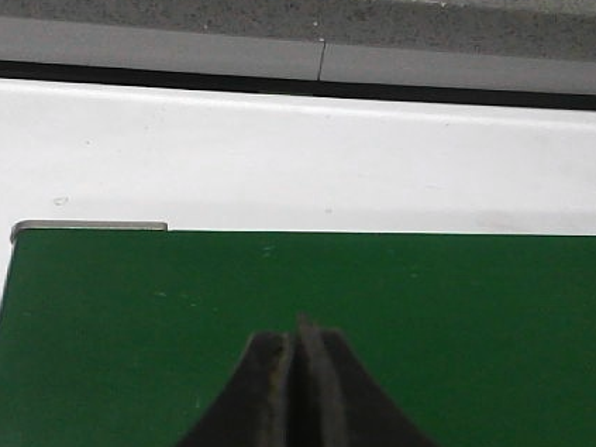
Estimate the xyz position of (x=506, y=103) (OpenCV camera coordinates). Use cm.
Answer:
(17.3, -9.9, 57.6)

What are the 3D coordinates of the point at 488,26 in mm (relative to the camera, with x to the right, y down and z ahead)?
(137, -142, 500)

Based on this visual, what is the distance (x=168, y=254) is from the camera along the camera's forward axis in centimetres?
36.1

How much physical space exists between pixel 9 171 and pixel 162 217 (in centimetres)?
11.0

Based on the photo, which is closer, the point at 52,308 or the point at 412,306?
the point at 52,308

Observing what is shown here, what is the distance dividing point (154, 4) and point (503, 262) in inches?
11.36

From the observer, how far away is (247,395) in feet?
0.304

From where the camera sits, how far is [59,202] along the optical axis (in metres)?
0.456

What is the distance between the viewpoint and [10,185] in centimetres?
45.9

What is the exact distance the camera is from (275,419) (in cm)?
8.6

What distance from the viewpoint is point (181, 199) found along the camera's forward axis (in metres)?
0.471

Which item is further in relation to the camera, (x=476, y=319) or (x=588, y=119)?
(x=588, y=119)

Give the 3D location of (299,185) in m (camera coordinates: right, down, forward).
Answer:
(0.001, -0.027, 0.493)

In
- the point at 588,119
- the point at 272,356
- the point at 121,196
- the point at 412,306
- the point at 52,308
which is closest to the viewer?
the point at 272,356

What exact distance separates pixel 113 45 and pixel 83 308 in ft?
0.812

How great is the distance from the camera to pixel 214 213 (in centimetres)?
46.8

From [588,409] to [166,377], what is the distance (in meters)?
0.202

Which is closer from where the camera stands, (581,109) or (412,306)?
(412,306)

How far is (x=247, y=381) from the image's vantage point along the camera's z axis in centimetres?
9.7

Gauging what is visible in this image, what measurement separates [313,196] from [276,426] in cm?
40.6

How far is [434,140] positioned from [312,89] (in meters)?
0.106

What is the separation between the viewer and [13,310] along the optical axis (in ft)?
1.085

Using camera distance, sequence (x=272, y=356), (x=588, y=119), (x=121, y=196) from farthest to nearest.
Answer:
(x=588, y=119) > (x=121, y=196) > (x=272, y=356)
